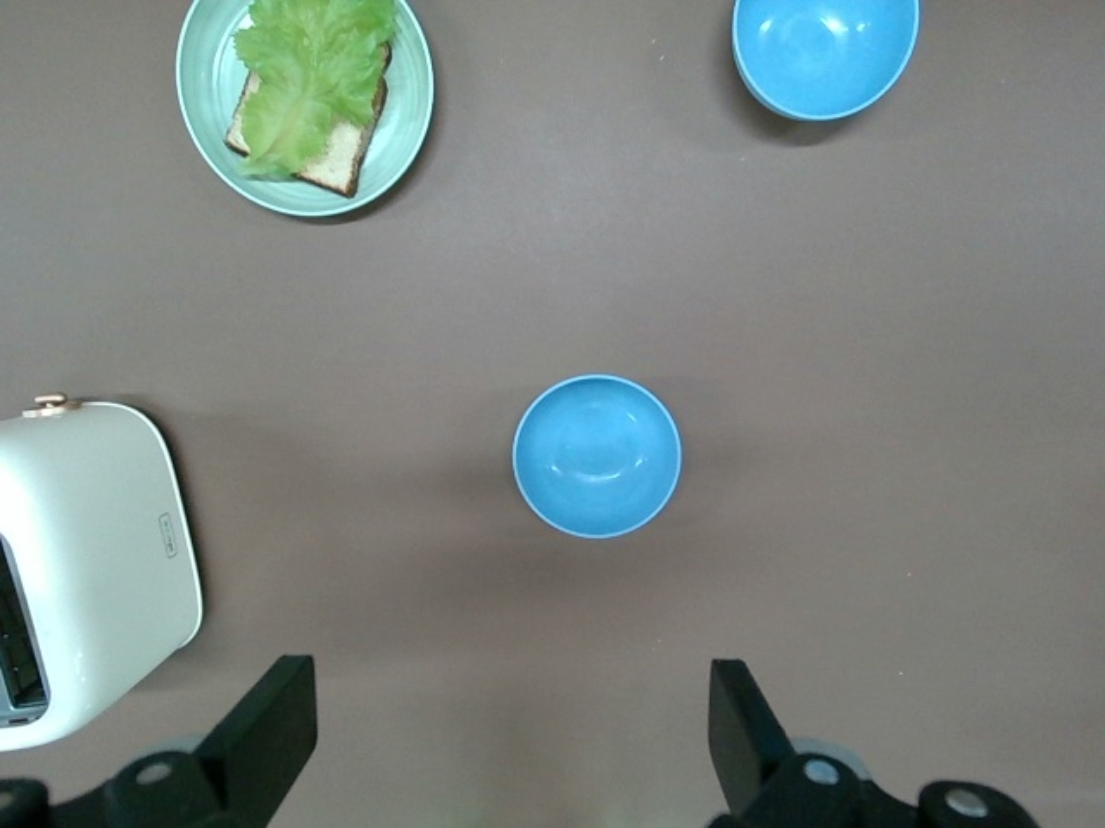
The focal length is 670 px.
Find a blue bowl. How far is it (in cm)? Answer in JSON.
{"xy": [596, 440], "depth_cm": 57.0}
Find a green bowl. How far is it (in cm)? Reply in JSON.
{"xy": [213, 73], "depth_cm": 52.4}
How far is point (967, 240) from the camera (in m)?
0.55
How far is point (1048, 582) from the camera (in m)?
0.60
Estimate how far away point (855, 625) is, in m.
0.61
